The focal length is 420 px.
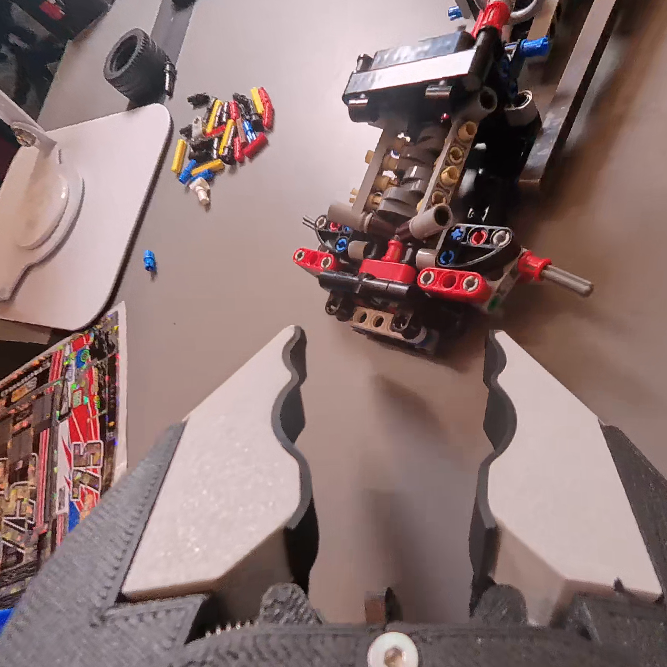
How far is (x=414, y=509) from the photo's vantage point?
14.4 centimetres

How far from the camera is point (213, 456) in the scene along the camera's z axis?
8.6 centimetres

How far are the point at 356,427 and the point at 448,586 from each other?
6.7 cm

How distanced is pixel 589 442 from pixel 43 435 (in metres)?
0.31

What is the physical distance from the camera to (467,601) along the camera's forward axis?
12.5cm

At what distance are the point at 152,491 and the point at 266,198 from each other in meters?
0.19

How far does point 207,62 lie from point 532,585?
36.4 centimetres

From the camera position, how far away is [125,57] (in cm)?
35.6

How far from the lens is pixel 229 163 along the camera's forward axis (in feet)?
0.88

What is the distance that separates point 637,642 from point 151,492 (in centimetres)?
7.9

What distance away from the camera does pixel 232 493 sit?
0.08 meters

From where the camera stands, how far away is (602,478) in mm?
70

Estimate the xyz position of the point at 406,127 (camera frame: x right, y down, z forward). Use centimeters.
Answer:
(2.7, -6.9, 14.9)

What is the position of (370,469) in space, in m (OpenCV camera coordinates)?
(0.015, 0.053, 0.159)

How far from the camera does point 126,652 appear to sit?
2.17 inches

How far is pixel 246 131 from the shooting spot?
26.5 centimetres

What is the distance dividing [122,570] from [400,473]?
10.4cm

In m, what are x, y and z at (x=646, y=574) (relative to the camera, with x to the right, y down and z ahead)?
(0.047, 0.036, 0.054)
